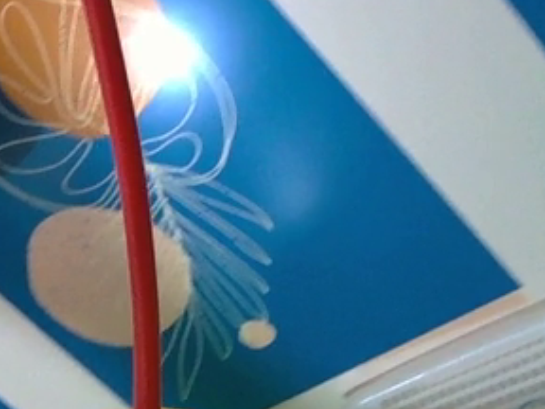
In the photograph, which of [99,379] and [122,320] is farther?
[99,379]

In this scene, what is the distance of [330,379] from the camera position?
775 millimetres

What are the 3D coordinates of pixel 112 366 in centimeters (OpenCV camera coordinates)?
(-17.2, 17.5, 79.0)

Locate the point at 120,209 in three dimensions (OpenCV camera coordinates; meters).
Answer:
(-0.141, 0.005, 0.679)

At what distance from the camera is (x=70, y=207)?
0.68 meters

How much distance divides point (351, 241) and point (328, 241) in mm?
20

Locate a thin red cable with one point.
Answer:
[106, 55]

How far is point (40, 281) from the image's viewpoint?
73.3 cm

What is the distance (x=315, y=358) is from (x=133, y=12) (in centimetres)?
38.7

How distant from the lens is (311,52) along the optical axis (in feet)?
1.93

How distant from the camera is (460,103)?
604 mm

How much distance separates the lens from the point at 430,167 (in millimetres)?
636

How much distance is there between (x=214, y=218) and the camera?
678 millimetres

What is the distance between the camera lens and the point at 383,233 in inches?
26.58

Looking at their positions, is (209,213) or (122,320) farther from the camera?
(122,320)

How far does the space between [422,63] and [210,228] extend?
0.23m

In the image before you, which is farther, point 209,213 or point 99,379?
point 99,379

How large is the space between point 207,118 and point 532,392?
38.3 centimetres
